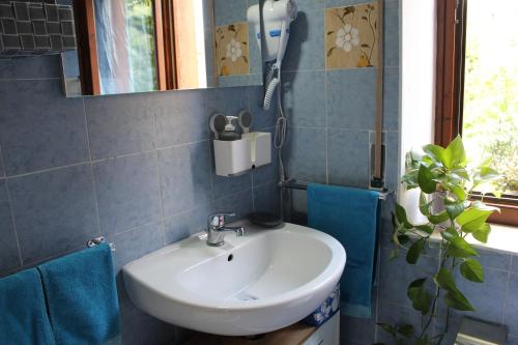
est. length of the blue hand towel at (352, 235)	0.40m
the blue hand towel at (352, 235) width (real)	0.20m
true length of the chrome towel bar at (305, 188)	0.33m
